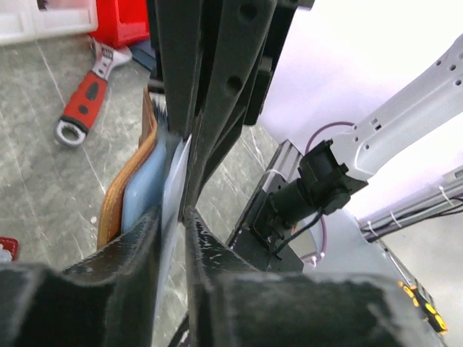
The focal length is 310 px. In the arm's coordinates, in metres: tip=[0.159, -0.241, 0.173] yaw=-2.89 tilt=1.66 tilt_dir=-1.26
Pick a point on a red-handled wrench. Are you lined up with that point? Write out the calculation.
Red-handled wrench: pixel (75, 123)
Going straight down, the gripper lands at: (55, 315)
Offset right in the image ≈ -0.045 m (as if seen from straight overhead; perspective puts the point's pixel right of the landing spot)
Offset up in the image ≈ 0.192 m
Image right, in the arm's axes = (cos(yaw), sin(yaw)) = (cos(-2.89), sin(-2.89)) = (-0.969, -0.249)
Image up, in the arm's axes = (-sin(yaw), cos(yaw)) = (0.249, -0.969)
Move = offset right × image right + offset up × image up = -0.045 × (-0.969, -0.249) + 0.192 × (0.249, -0.969) = (0.091, -0.175) m
New position = tip + move = (0.159, -0.241) + (0.091, -0.175) = (0.250, -0.416) m
Distance to move = √(0.091² + (-0.175)²) = 0.197 m
Lined up (within 0.02 m)? 0.197 ≥ 0.02, so no
